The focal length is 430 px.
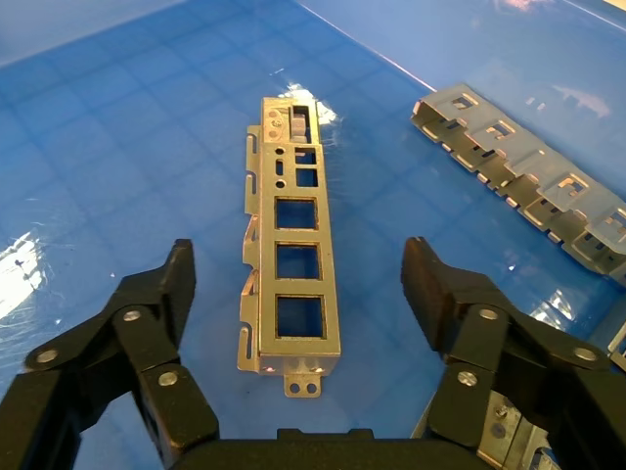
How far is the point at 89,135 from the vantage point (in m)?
0.204

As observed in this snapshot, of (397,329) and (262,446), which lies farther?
(397,329)

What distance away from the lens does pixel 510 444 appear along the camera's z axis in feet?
0.457

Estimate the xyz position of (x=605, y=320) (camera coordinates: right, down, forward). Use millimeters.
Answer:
(116, 34, 179)

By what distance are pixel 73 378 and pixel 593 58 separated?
0.733 feet

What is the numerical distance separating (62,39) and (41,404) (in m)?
0.238

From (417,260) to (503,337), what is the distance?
0.051 meters

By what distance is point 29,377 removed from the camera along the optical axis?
0.283 feet

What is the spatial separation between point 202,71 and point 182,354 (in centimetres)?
16.2

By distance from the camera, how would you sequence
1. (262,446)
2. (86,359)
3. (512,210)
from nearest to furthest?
1. (262,446)
2. (86,359)
3. (512,210)

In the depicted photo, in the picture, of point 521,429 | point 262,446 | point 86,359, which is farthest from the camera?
point 521,429

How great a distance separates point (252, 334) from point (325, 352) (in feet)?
0.106

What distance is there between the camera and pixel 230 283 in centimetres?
17.1

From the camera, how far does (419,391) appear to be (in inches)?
6.22

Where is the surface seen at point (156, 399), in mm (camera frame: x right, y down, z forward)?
(-32, 33, 82)

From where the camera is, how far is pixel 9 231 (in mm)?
171

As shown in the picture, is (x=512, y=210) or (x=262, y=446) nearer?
(x=262, y=446)

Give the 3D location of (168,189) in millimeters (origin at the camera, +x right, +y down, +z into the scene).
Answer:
(-67, -21, 192)

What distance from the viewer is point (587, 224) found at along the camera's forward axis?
191mm

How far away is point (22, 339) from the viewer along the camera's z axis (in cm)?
14.8

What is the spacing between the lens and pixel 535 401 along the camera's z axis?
108 mm

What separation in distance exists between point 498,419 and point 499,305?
0.154ft

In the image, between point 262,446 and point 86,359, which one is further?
point 86,359
